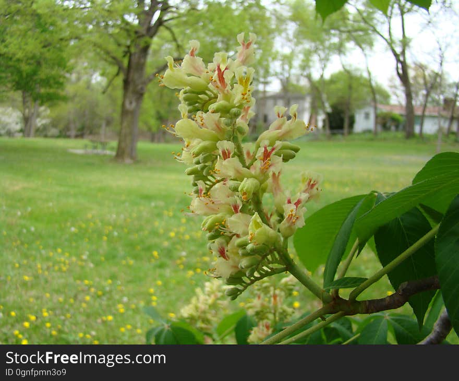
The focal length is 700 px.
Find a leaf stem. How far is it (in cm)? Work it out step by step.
Location: (394, 263)
Edges: (349, 299), (438, 226)
Size in pixels = √((438 - 349)² + (299 - 226)²) = 115 px
True size ≈ 6.7 cm
Distance = focal length · true size / size in pixels = 700 · 6.7 / 115 = 40.8 cm
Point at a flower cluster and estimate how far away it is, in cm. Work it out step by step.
Location: (236, 165)
Edges: (196, 42), (263, 275)
Size in pixels = √((263 - 196)² + (275 - 42)²) = 242 px
True size ≈ 14.9 cm
Distance = focal length · true size / size in pixels = 700 · 14.9 / 242 = 43.1 cm
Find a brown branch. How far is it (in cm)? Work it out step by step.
Location: (387, 300)
Edges: (333, 312), (439, 283)
Size in pixels = √((439 - 333)² + (312 - 283)²) = 110 px
True size ≈ 6.4 cm
Distance = focal length · true size / size in pixels = 700 · 6.4 / 110 = 40.7 cm
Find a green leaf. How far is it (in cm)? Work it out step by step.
Location: (413, 264)
Edges: (399, 216), (421, 325)
Size in pixels = √((421 - 399)² + (325 - 216)²) = 111 px
True size ≈ 6.8 cm
Distance = focal length · true size / size in pixels = 700 · 6.8 / 111 = 42.9 cm
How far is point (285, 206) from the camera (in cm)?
43.5
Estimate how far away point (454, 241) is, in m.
0.368
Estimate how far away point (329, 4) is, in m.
0.481
